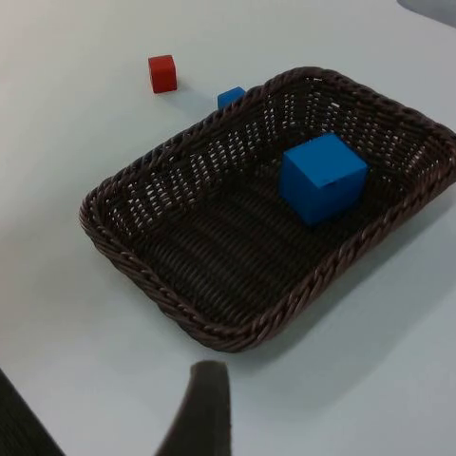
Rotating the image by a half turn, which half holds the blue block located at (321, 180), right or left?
Left.
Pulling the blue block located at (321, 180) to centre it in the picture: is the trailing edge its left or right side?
Right.
